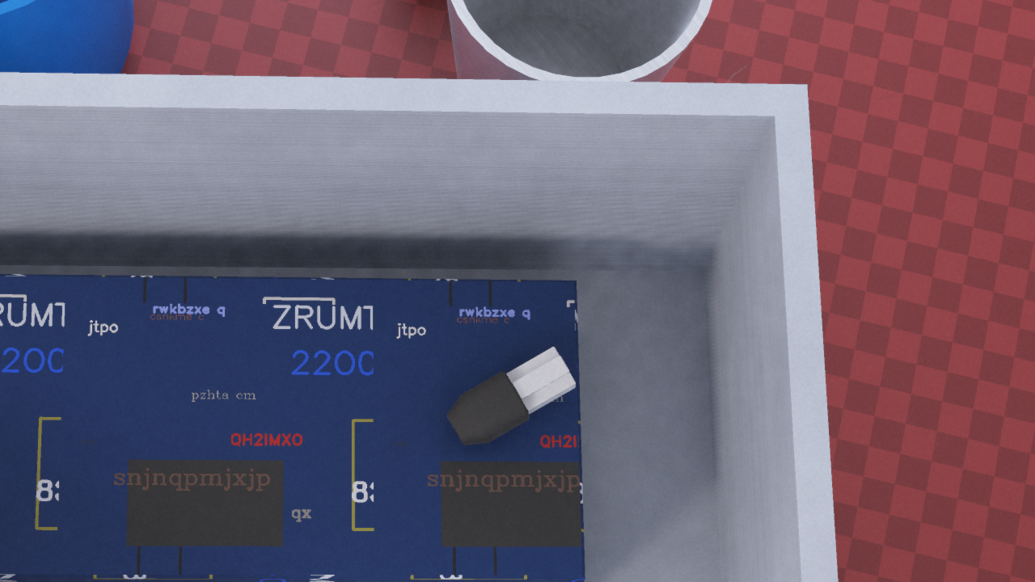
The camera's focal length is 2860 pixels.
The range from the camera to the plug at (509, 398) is 756 millimetres.
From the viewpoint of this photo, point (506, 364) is 776 millimetres away.
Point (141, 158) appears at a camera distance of 740 millimetres.
